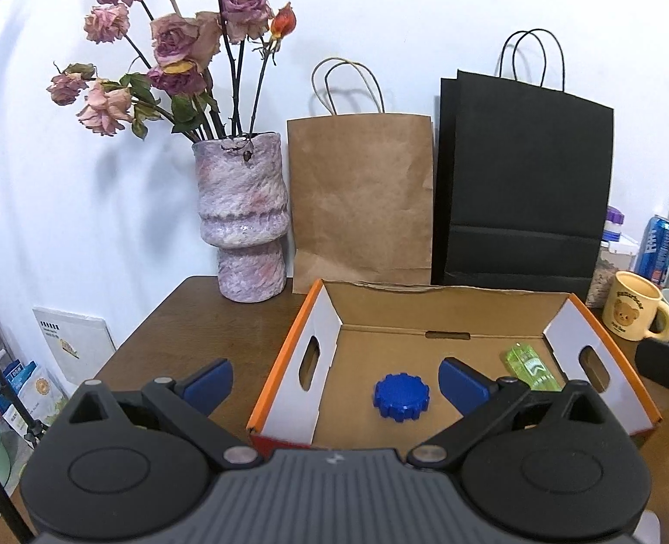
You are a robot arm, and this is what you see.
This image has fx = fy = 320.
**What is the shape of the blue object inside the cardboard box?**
It is round with a ridged, gear-like edge.

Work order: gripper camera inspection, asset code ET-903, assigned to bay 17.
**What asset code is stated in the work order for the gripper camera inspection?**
The stated asset code is ET-903.

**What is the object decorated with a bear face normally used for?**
Drinking beverages.

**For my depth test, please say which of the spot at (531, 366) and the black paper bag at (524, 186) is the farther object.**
the black paper bag

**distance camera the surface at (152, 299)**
About 64.5 centimeters from the camera.

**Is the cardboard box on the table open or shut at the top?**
The cardboard box is open at the top.

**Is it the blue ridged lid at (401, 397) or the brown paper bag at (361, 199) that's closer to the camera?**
The blue ridged lid is in front.

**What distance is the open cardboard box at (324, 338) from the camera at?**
I'd estimate 34.8 centimeters.

